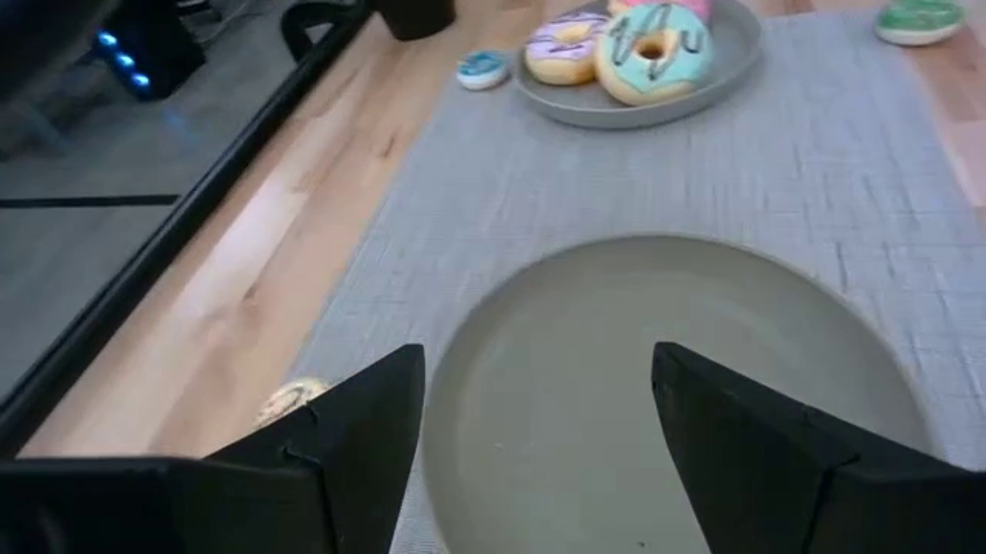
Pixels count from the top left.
The mint-green donut seen at 669,23 is out of line with the gripper, and to fix that it must be moved in the image to the left.
To line the lilac donut seen at 560,48 up with the gripper, the robot's other arm would have to move it in this image to the left.
